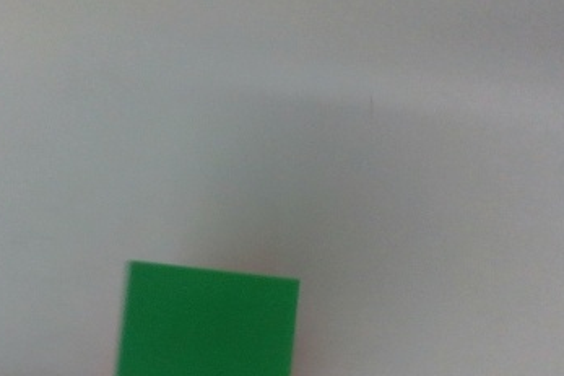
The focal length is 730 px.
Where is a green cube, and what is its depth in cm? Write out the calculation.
Position in the image: (210, 319)
Opposite edges: (121, 344), (290, 365)
Span in the image = sqrt((290 - 121)^2 + (365 - 344)^2) = 170 px
Physical span: about 4.7 cm
Depth = focal length * physical span / span in the image = 730 * 4.7 / 170 = 20.2 cm
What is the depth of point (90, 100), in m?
0.33
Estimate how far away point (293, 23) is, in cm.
33.2
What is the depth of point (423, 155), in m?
0.32
